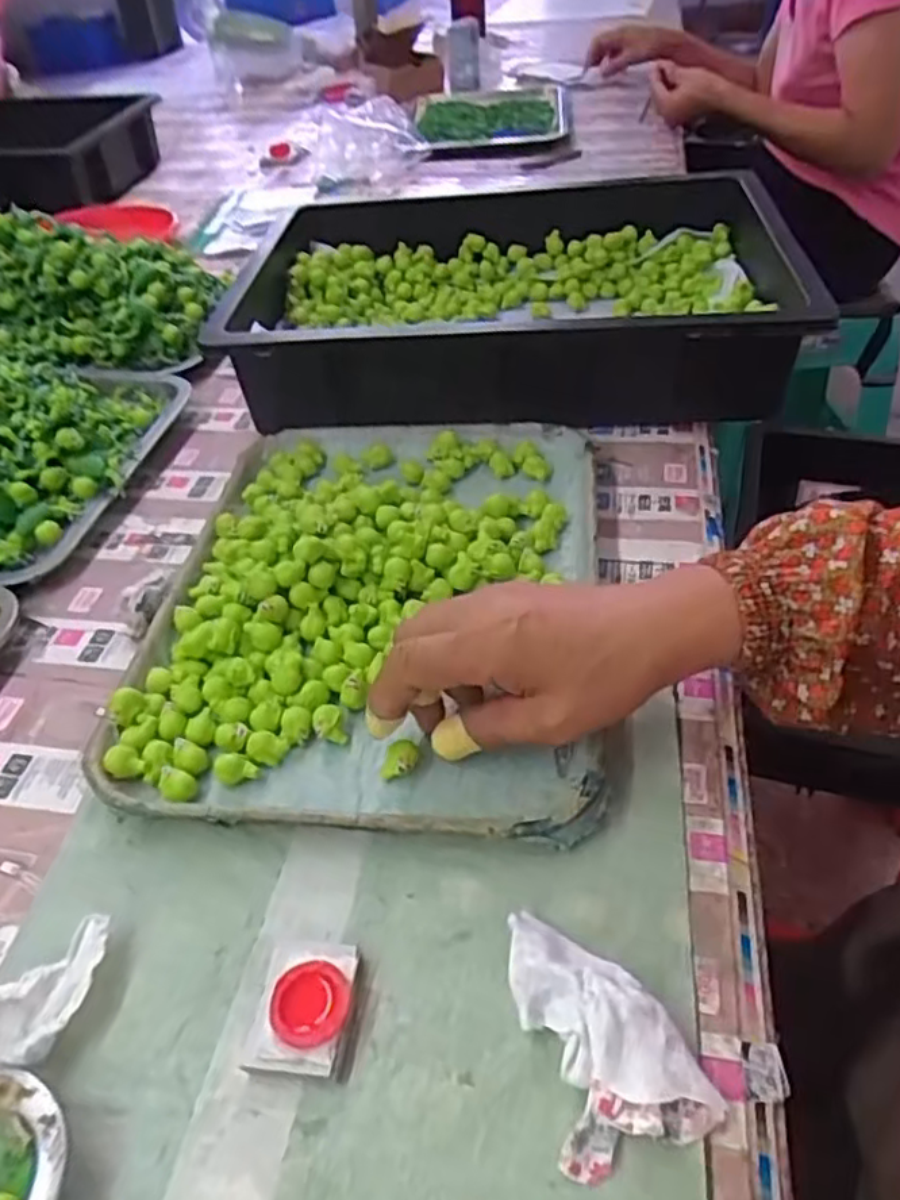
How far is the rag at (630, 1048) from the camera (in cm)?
30.8
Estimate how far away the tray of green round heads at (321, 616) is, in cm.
48.5
